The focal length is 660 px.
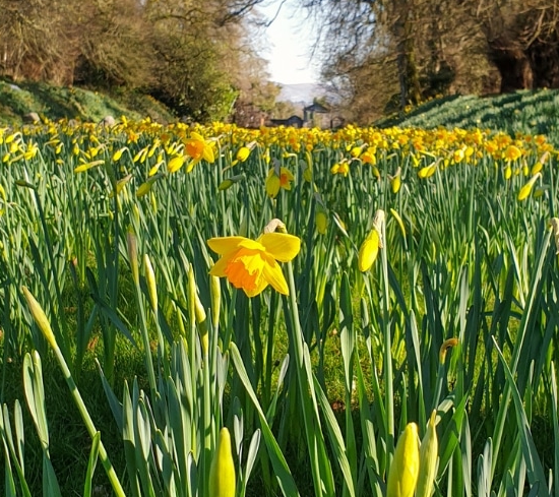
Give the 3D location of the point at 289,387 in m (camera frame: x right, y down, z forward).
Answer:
(0.02, 0.28, 1.35)

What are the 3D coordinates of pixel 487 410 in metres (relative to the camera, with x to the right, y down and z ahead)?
(0.42, 0.32, 1.35)

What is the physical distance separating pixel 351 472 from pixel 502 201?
57.7 inches

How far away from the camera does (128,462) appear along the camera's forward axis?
3.13 feet

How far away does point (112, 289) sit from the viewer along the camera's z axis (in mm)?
1551

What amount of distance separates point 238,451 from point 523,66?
20096 mm

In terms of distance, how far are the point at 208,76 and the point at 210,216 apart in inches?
1020

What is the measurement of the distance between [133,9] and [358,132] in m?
20.6

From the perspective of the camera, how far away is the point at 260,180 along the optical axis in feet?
9.33

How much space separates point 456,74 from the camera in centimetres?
2450

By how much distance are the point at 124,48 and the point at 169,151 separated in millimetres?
21664

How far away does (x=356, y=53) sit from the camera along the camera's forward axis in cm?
1784

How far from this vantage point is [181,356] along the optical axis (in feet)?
2.96

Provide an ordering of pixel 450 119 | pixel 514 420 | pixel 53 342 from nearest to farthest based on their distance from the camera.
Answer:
pixel 53 342
pixel 514 420
pixel 450 119

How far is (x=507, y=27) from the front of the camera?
15.5 meters

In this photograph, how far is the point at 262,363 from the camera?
1.44 meters

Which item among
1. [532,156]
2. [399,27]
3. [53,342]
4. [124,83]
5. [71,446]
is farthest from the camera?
[124,83]

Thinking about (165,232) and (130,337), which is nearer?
(130,337)

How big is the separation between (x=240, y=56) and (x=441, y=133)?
2544 cm

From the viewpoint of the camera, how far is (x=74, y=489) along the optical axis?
4.69 feet

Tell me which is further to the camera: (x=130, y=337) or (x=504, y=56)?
(x=504, y=56)

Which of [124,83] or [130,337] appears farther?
[124,83]

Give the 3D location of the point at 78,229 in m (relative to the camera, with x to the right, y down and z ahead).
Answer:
(-0.73, -0.07, 2.39)
